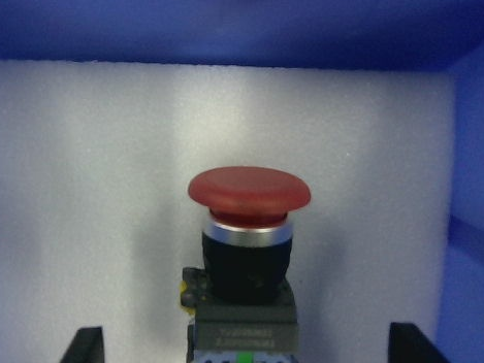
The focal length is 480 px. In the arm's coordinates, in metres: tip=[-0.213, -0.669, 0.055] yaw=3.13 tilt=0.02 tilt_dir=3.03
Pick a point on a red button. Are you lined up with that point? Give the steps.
Red button: pixel (244, 196)
Going straight down, the gripper lands at: (244, 340)
Gap right in the image ≈ 0.000 m
Gap up in the image ≈ 0.049 m
Image right, in the arm's axes = (cos(yaw), sin(yaw)) = (cos(3.13), sin(3.13)) = (-1.000, 0.012)
Image up, in the arm's axes = (-sin(yaw), cos(yaw)) = (-0.012, -1.000)
Move = gap right * image right + gap up * image up = 0.000 * (-1.000, 0.012) + 0.049 * (-0.012, -1.000) = (-0.001, -0.049) m
New position = tip + move = (-0.213, -0.669) + (-0.001, -0.049) = (-0.214, -0.718) m
Distance to move = sqrt((-0.001)^2 + (-0.049)^2) = 0.049 m
Lined up (within 0.02 m)? 0.049 >= 0.02, so no
